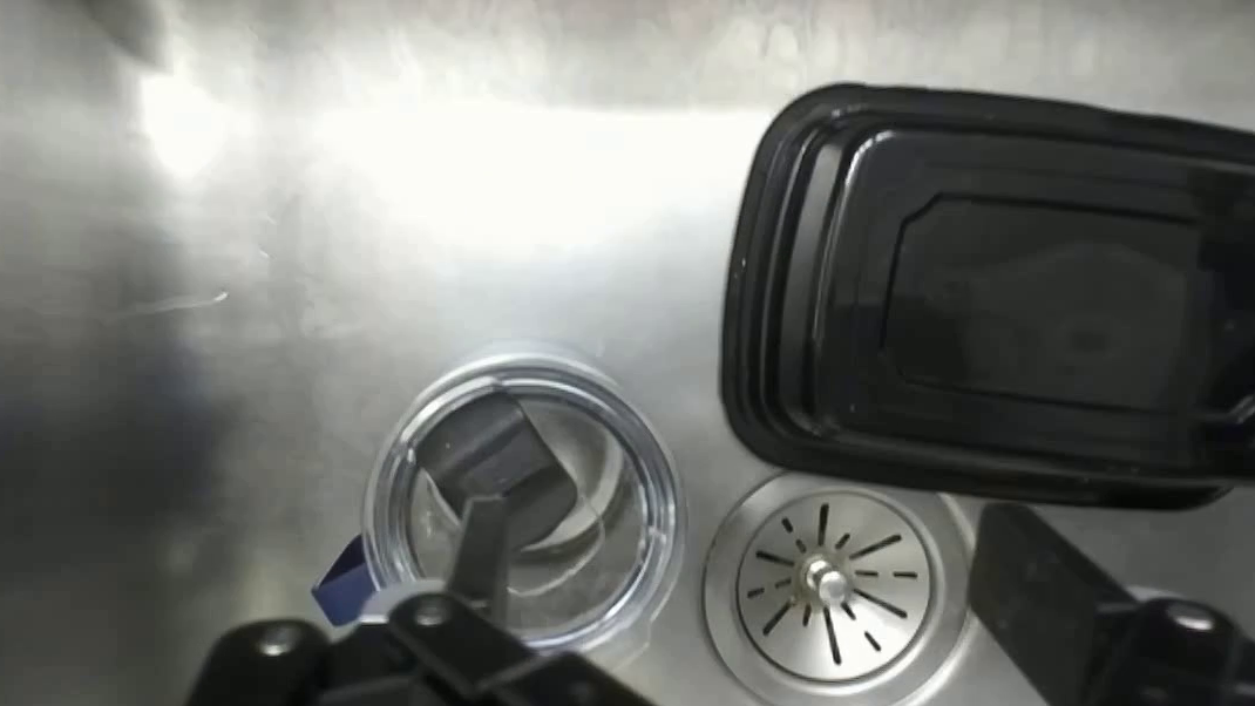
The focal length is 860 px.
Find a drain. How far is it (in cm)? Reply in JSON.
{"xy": [839, 558], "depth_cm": 36.9}
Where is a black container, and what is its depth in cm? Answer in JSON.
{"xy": [1032, 303], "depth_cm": 29.8}
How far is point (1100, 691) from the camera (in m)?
0.093
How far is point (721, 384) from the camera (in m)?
0.353
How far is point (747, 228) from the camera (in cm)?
34.1
